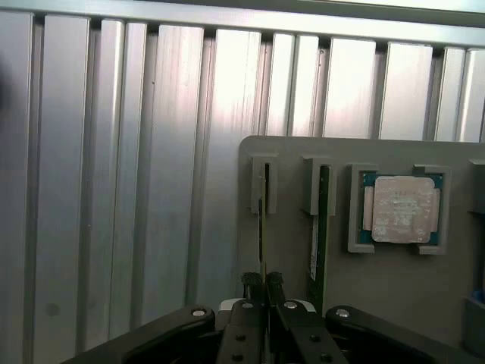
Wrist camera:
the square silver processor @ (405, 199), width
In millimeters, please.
Around 39 millimeters
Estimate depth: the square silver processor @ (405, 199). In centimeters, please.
Around 18.8 centimeters
